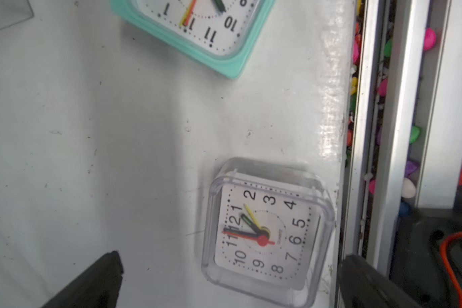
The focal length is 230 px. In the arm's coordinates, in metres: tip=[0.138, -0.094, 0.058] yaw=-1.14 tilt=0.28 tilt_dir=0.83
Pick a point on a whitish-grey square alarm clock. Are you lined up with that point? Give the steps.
Whitish-grey square alarm clock: pixel (267, 235)
Going straight down, the gripper lands at: (240, 224)
Error right in the picture: about 0.015 m
Error up in the picture: about -0.005 m
Picture right, in the arm's axes = (cos(yaw), sin(yaw)) = (cos(-1.14), sin(-1.14)) = (0.418, -0.909)
Picture up, in the arm's axes = (-sin(yaw), cos(yaw)) = (0.909, 0.418)
Move = error right * picture right + error up * picture up = 0.015 * (0.418, -0.909) + (-0.005) * (0.909, 0.418) = (0.002, -0.016) m
Target = tip + move = (0.138, -0.094) + (0.002, -0.016) = (0.140, -0.110) m
Distance to move = sqrt(0.002^2 + (-0.016)^2) = 0.016 m
Lined up (within 0.02 m)? 0.016 < 0.02, so yes
